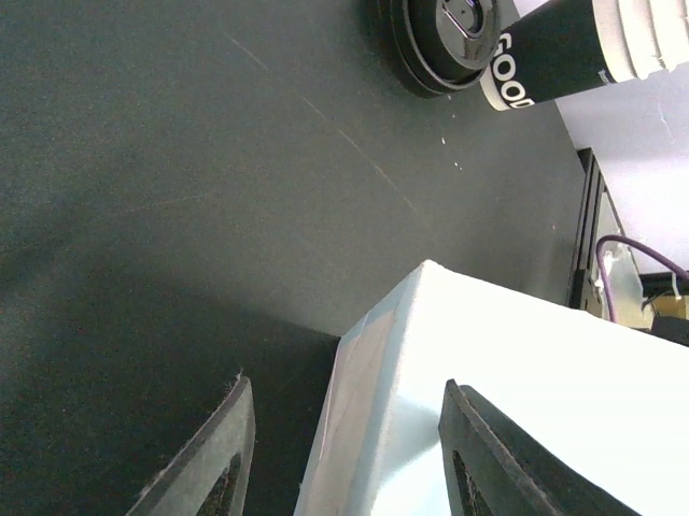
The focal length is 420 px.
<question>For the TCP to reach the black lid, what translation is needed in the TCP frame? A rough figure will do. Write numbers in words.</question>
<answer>right: two inches, up: three inches, forward: eight inches</answer>
